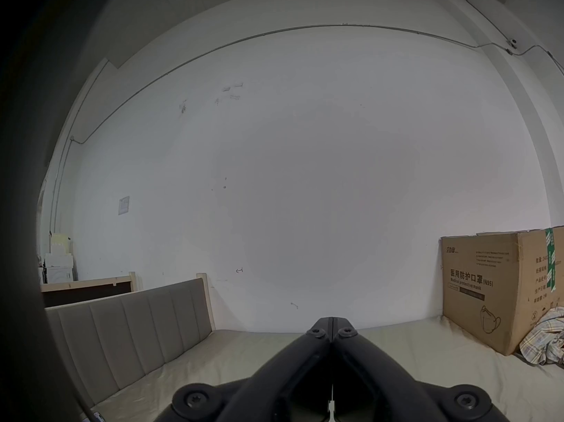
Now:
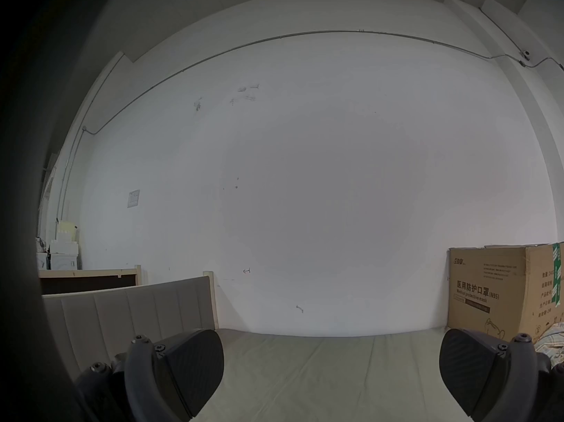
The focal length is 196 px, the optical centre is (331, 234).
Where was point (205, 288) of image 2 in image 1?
[199, 290]
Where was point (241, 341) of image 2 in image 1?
[238, 341]
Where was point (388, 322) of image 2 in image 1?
[383, 314]
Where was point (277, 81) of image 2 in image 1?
[261, 78]
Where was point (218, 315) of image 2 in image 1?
[214, 317]
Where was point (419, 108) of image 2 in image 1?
[405, 99]
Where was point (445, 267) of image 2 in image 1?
[438, 257]
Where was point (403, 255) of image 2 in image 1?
[395, 246]
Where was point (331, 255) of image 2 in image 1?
[322, 250]
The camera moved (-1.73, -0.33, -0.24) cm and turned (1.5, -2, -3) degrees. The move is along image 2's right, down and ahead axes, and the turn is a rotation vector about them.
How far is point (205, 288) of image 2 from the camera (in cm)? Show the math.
Match in image 1: (199, 290)
Lens distortion: too large to triangulate
Depth by eye ≈ 102.2 cm
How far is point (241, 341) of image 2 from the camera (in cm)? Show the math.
Match in image 1: (238, 341)
Lens distortion: too large to triangulate
Depth by eye ≈ 91.4 cm
